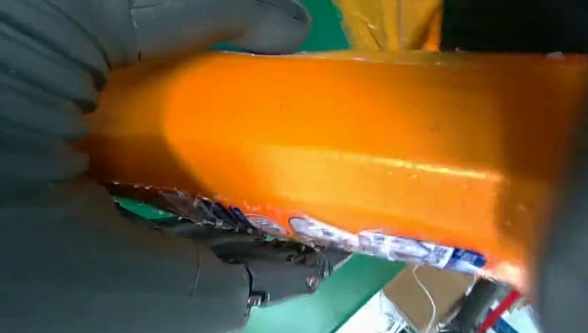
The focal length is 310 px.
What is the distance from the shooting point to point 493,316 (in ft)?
6.291

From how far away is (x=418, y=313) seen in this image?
68.2 cm

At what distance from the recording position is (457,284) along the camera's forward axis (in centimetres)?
68.4

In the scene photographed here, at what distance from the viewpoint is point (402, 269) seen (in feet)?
2.422
